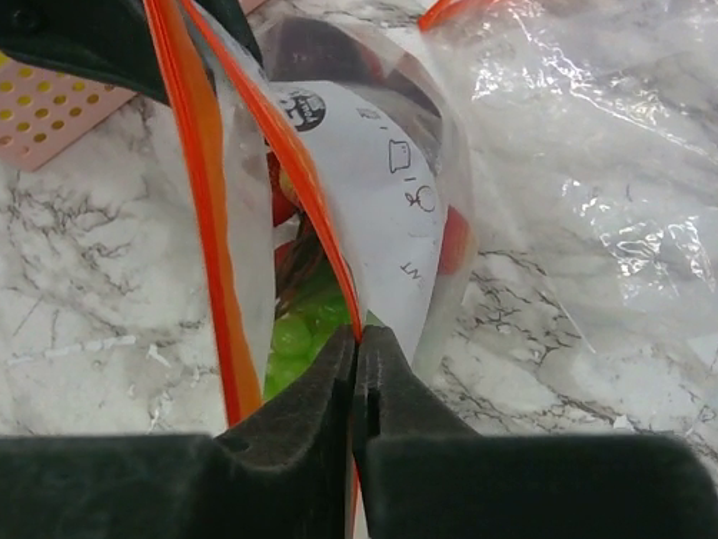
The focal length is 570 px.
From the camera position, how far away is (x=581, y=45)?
36.0 cm

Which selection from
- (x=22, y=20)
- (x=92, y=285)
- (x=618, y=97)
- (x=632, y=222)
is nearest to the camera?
(x=22, y=20)

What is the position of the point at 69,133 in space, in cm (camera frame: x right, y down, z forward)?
(-20.4, -9.6, 40.4)

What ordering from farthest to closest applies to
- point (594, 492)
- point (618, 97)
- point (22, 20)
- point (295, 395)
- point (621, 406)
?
point (618, 97) → point (621, 406) → point (22, 20) → point (295, 395) → point (594, 492)

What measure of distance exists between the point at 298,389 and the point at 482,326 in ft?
0.779

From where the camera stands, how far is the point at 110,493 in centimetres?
3.3

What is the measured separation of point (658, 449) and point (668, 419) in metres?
0.301

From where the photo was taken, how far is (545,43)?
1.196 ft

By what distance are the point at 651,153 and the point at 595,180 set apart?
0.124ft

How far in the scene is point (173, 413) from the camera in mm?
344

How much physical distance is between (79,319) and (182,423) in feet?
0.338

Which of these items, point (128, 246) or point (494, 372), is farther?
point (128, 246)

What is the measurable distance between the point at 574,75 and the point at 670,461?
370mm

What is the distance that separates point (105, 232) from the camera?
0.390 metres

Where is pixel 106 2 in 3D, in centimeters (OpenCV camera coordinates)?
(-6.5, -6.9, 14.7)

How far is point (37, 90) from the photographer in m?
0.363

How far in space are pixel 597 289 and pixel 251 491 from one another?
0.310 meters

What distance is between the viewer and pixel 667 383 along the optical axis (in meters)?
0.293

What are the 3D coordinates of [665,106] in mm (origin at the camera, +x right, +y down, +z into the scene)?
(190, -101, 336)

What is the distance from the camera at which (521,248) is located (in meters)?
0.330

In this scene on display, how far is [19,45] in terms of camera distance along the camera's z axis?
16.8cm

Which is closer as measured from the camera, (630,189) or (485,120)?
(630,189)

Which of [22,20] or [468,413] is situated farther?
[468,413]
